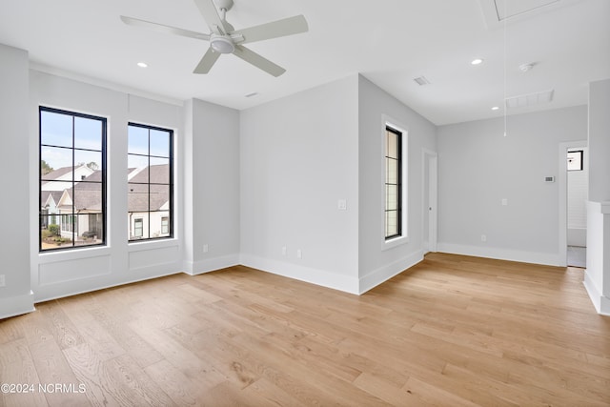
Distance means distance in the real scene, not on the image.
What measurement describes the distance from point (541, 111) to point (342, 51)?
176 inches

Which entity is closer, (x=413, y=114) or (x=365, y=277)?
(x=365, y=277)

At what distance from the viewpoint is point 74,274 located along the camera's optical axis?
146 inches

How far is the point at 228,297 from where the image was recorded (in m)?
3.57

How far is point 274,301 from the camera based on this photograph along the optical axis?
3447 millimetres

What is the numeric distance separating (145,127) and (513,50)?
4950 millimetres

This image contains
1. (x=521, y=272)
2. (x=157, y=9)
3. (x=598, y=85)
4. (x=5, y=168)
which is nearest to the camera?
(x=157, y=9)

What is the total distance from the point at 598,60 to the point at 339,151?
3076 millimetres

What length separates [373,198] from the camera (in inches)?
156

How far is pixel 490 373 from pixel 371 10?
117 inches

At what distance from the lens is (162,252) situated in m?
4.57

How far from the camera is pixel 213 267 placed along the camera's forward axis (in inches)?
192

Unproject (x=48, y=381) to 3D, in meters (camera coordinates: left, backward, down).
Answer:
(1.78, -1.98, 1.23)

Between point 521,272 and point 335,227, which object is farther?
point 521,272

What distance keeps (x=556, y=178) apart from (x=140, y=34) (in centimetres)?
667

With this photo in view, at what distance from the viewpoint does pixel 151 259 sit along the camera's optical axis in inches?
175

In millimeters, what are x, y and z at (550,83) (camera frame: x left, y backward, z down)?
(-3393, -3951, -1660)

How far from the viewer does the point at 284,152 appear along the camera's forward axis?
454cm

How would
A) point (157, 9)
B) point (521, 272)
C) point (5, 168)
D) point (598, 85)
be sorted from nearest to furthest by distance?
1. point (157, 9)
2. point (5, 168)
3. point (598, 85)
4. point (521, 272)

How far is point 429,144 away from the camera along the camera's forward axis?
19.6 feet

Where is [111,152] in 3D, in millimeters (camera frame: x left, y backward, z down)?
(2709, -4012, -709)

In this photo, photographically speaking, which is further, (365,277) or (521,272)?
(521,272)

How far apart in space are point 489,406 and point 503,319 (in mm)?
1543
